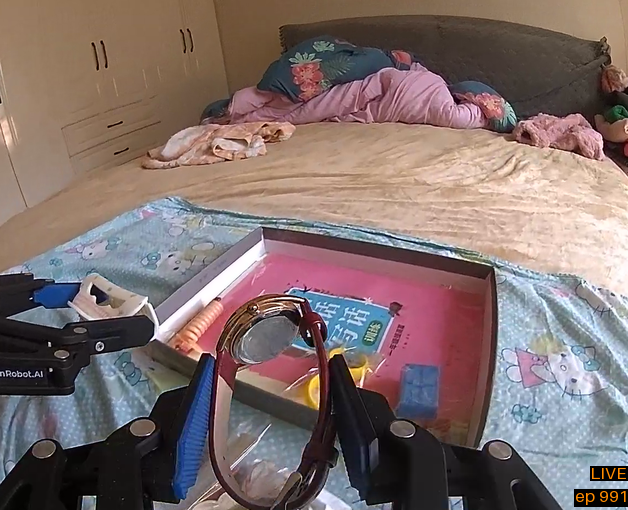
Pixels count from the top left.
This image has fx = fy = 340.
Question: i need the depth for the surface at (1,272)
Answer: Approximately 48.6cm.

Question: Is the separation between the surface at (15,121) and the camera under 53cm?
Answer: Nope.

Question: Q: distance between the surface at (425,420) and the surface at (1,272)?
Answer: Approximately 79.2cm.

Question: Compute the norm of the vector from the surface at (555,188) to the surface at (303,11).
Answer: Approximately 222.6cm.

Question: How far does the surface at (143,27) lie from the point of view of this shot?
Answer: Approximately 184.3cm.

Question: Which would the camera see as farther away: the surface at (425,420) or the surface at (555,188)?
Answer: The surface at (555,188).

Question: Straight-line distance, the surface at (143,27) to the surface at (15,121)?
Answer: Approximately 116.5cm.

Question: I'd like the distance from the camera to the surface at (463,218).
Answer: Approximately 53.7cm.

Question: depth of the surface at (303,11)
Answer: Approximately 204.3cm.

